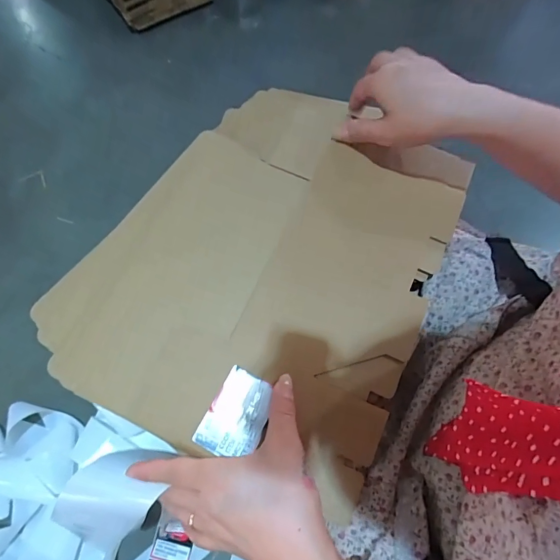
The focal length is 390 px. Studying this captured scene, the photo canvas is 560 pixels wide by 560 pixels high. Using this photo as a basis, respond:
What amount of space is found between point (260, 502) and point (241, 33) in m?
1.34

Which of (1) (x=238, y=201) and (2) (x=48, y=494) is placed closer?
(1) (x=238, y=201)

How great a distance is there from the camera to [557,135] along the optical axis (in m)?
0.34

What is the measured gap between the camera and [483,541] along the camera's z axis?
241mm

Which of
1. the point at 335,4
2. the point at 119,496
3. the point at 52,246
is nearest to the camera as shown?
the point at 119,496

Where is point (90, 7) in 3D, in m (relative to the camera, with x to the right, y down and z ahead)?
(-0.719, -1.025, 1.520)

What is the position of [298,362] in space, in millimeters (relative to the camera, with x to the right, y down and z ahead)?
(16, 72, 340)

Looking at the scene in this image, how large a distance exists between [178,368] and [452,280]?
0.940ft

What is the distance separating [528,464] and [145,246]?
35.6 centimetres

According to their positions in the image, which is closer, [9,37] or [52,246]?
[52,246]

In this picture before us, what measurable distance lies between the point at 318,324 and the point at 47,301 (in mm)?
261

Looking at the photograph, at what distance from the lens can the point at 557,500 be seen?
7.83 inches

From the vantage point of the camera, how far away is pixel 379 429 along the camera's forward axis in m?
0.33

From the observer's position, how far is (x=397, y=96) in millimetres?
359

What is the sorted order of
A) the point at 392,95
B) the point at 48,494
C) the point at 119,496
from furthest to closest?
the point at 48,494, the point at 392,95, the point at 119,496

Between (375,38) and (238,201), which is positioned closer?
(238,201)

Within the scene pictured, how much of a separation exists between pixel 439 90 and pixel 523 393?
9.96 inches

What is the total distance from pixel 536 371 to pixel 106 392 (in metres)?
0.34

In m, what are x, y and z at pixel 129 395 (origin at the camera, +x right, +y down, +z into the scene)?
(-0.133, 0.102, 0.337)

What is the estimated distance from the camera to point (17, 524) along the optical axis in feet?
2.21

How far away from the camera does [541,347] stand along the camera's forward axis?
290 mm

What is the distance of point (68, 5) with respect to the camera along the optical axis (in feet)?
5.12

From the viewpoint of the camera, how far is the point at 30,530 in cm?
67.3
